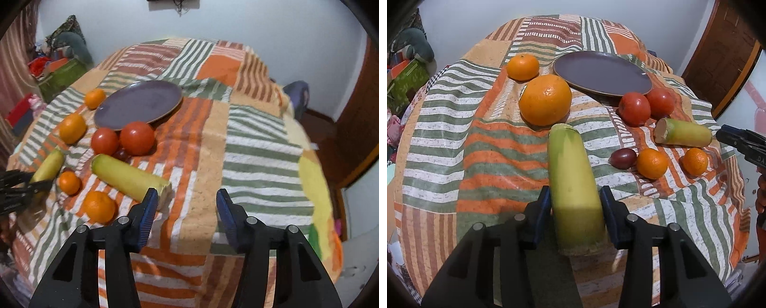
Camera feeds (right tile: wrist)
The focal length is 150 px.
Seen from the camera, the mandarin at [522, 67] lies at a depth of 217 millimeters.
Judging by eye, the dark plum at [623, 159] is 139 millimeters from the camera.
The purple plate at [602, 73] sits 249 millimeters from the camera.
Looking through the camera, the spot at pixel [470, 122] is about 160 millimeters away.
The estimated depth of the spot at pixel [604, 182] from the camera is 136 millimeters.
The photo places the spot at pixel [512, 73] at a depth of 220 millimeters.
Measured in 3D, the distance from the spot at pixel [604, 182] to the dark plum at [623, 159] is 30 millimeters.
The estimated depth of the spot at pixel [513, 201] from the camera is 106 millimeters.
